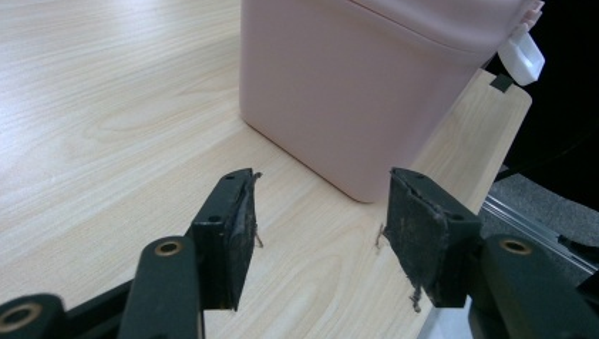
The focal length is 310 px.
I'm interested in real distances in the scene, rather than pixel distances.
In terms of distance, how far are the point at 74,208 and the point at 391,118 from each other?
0.194 m

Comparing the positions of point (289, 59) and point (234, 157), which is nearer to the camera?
point (289, 59)

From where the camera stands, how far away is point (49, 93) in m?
0.243

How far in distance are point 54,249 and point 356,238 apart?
0.177 meters

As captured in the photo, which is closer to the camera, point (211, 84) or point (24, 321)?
point (24, 321)

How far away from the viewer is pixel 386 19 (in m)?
0.140

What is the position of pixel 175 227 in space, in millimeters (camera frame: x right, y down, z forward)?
(-76, 35, 189)

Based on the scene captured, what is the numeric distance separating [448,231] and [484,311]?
0.018 metres

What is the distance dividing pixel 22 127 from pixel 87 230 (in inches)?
4.13

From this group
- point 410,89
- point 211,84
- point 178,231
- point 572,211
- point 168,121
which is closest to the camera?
point 410,89

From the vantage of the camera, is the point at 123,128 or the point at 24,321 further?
the point at 123,128

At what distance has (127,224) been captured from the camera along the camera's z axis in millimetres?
185

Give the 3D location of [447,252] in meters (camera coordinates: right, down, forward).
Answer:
(0.035, 0.020, 0.073)

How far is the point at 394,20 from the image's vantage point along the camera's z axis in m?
0.138

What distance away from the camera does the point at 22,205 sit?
0.179 metres

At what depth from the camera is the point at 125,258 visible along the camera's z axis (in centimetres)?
17.2

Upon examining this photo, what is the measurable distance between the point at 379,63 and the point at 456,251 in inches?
4.32

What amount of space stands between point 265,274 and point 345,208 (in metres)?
0.076

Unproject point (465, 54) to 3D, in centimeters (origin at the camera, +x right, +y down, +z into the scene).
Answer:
(7.4, -5.1, 13.6)

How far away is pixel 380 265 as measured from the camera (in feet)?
0.654

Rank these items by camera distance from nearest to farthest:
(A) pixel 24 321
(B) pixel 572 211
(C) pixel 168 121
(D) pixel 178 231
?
(A) pixel 24 321 < (D) pixel 178 231 < (C) pixel 168 121 < (B) pixel 572 211

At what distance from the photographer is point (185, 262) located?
6.3cm

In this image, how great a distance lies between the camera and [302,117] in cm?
21.1
